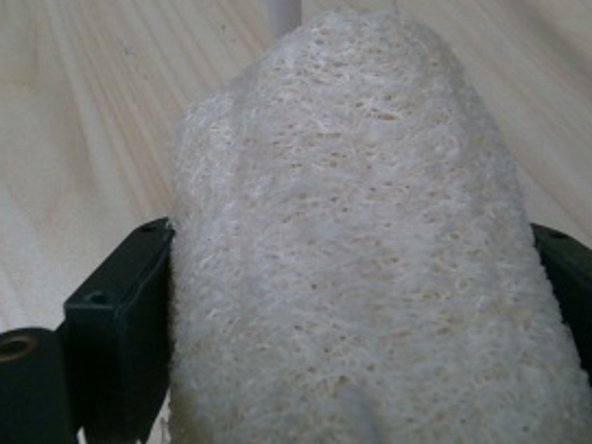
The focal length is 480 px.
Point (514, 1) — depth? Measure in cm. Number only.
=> 16.8
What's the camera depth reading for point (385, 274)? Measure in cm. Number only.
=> 6.4
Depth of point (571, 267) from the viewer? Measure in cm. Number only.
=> 7.7
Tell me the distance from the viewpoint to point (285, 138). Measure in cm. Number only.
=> 7.5
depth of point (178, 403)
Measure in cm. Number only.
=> 6.8
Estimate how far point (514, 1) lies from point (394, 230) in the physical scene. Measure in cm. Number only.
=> 14.4
